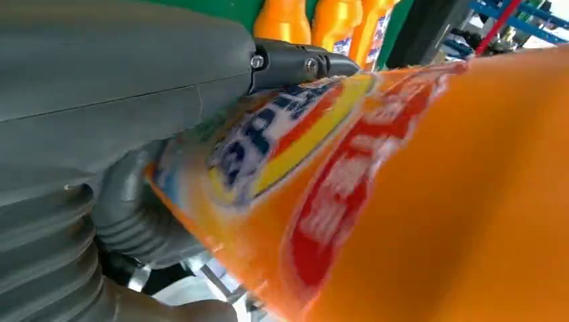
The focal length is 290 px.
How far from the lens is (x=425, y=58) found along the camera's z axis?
893mm

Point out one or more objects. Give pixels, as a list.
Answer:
- bottle (416, 202)
